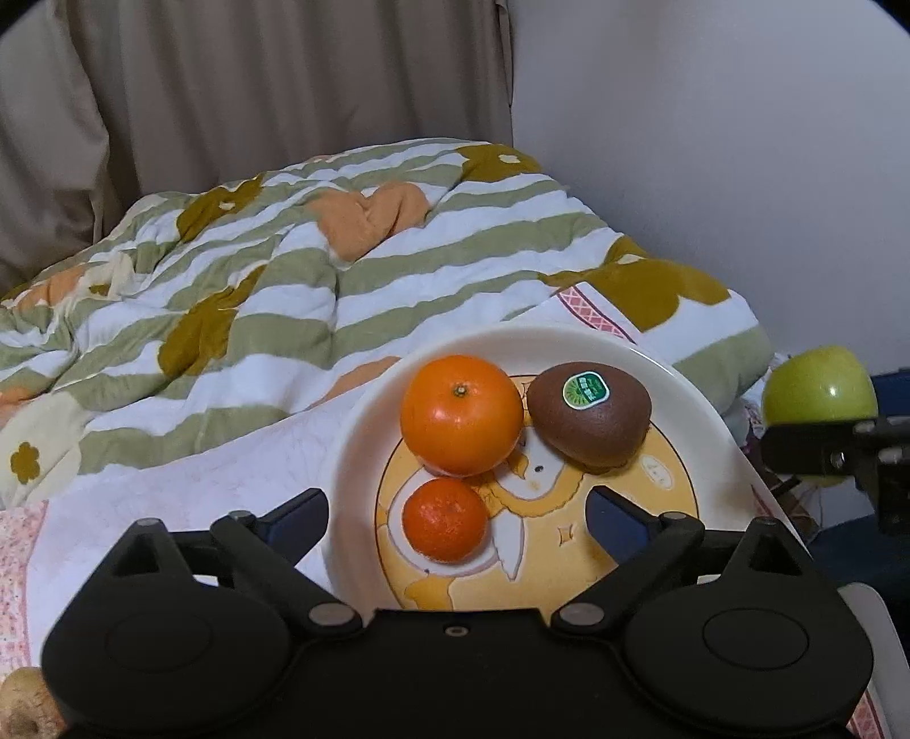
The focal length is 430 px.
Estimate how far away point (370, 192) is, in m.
0.787
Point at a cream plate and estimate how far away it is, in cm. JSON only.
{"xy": [364, 432], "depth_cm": 19.9}
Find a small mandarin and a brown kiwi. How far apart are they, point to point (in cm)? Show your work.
Small mandarin: pixel (446, 519), depth: about 16.6 cm
Brown kiwi: pixel (590, 413), depth: about 18.4 cm
Difference across the image: about 7.6 cm
Depth difference = 18.4 - 16.6 = 1.8 cm
Distance = sqrt(difference across the image^2 + depth difference^2) = sqrt(7.6^2 + 1.8^2) = 7.8 cm
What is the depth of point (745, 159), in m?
0.485
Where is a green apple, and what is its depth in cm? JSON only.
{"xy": [819, 392], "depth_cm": 10.5}
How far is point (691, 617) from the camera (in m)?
0.055
